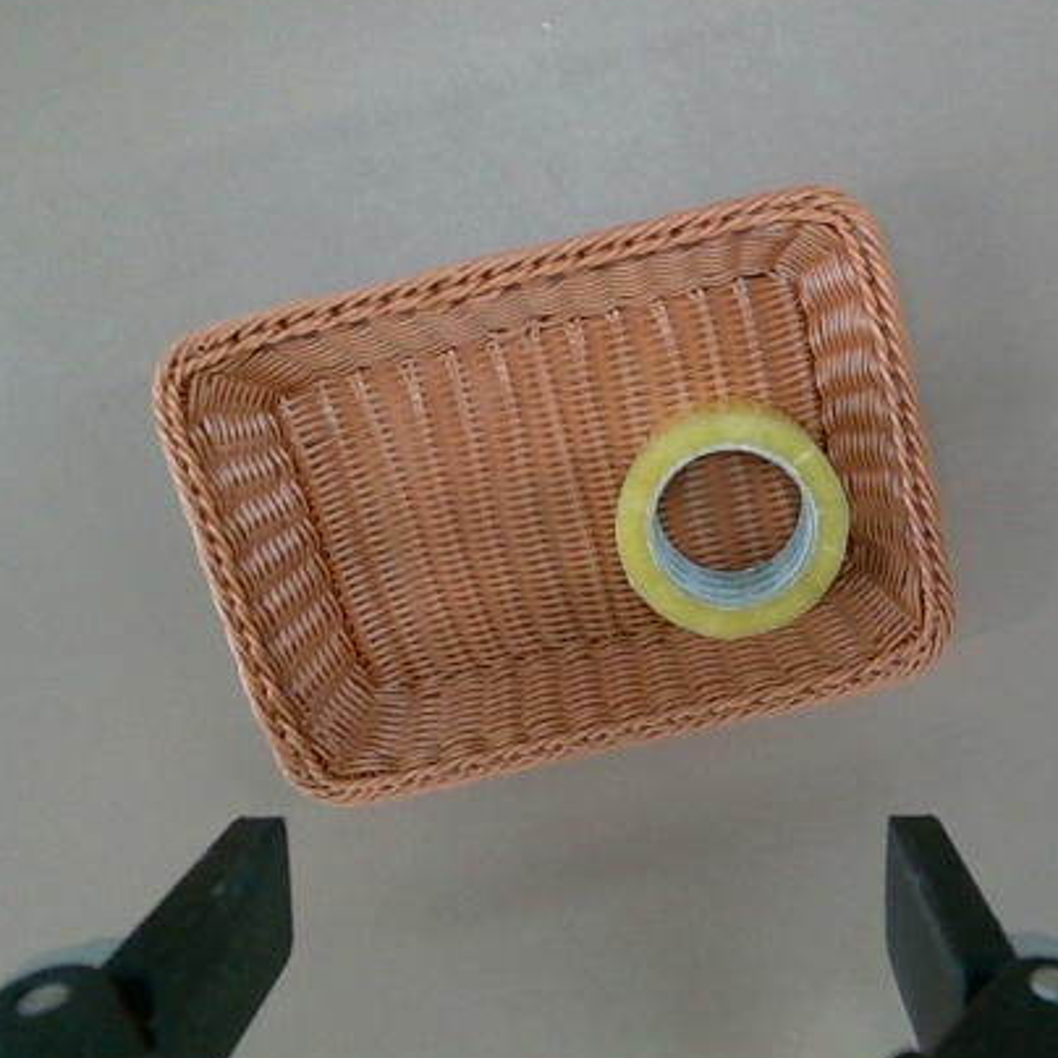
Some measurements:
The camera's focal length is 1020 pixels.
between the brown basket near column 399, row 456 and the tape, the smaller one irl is the tape.
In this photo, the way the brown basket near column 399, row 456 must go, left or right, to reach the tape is right.
